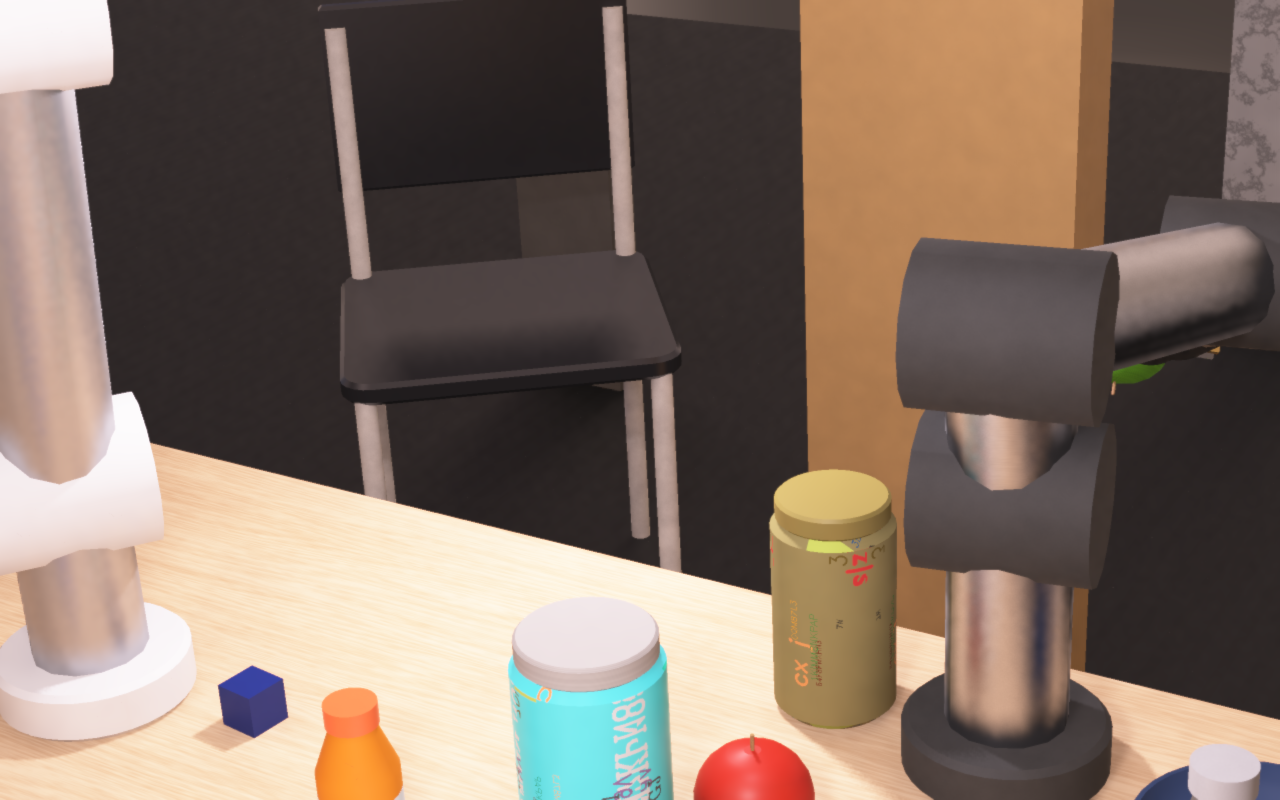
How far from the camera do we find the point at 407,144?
2.956m

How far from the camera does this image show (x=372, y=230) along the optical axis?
459.8 centimetres

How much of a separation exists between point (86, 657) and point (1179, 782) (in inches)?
26.99

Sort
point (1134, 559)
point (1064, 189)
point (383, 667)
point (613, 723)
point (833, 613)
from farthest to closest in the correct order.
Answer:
point (1134, 559), point (1064, 189), point (383, 667), point (833, 613), point (613, 723)

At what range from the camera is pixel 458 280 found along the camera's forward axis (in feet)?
9.810

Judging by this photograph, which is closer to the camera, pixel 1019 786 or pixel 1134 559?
pixel 1019 786

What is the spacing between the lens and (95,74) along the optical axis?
1144 mm

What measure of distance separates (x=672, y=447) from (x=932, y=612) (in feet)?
1.491

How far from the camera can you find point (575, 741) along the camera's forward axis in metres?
1.135

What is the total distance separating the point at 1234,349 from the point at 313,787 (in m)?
2.803

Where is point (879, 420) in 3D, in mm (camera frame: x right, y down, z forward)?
(273, 23, 2411)

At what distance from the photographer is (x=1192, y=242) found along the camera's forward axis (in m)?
1.274

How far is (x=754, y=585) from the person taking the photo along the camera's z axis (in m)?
3.086

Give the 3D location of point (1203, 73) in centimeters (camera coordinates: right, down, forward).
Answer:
(143.5, -83.1, 539.1)

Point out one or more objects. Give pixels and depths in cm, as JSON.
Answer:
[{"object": "cube", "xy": [253, 701], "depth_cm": 134.9}, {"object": "bottle", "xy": [356, 751], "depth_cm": 113.0}]

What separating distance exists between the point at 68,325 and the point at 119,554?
18.5 centimetres

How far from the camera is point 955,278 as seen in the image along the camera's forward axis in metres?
1.125

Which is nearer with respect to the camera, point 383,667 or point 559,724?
point 559,724
